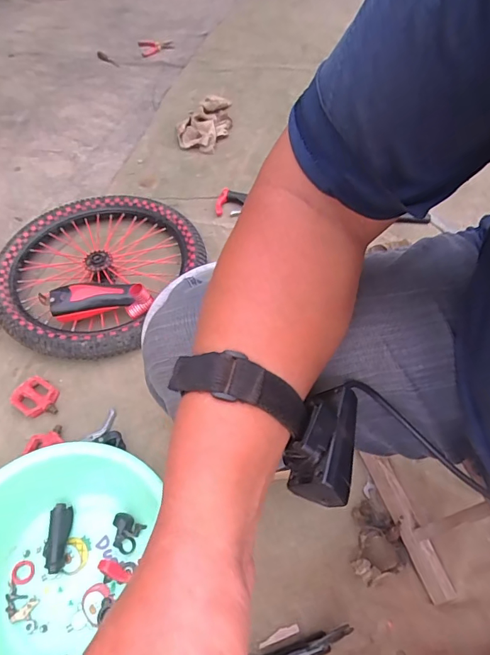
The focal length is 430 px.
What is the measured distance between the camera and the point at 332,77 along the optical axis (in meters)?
0.227

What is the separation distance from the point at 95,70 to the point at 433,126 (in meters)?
1.699

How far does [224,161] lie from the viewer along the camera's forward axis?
1.256m

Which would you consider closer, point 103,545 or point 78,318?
point 103,545

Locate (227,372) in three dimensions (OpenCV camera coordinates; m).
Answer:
(-0.010, 0.024, 0.229)

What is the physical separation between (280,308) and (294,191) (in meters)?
0.070

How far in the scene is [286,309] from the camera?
24.3cm

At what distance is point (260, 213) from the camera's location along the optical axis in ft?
0.857

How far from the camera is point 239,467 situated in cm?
21.8

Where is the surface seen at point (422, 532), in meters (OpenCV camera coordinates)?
(0.268, 0.310, 0.651)

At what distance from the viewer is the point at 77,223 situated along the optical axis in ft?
3.652

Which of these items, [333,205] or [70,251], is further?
[70,251]

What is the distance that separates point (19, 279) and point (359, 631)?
38.35 inches

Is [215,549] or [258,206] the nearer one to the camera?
[215,549]

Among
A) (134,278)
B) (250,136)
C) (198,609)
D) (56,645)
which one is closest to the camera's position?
(198,609)

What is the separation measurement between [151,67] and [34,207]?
27.32 inches

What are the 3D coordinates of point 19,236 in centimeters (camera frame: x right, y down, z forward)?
(-55.5, -22.3, 104.4)

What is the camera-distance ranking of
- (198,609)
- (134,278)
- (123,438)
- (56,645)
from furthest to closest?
(134,278)
(123,438)
(56,645)
(198,609)

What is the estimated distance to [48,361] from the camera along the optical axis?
0.896 meters

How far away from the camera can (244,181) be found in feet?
4.015

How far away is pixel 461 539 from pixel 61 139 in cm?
148.7

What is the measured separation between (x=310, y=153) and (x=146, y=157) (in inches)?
46.06

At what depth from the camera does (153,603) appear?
18.1 centimetres
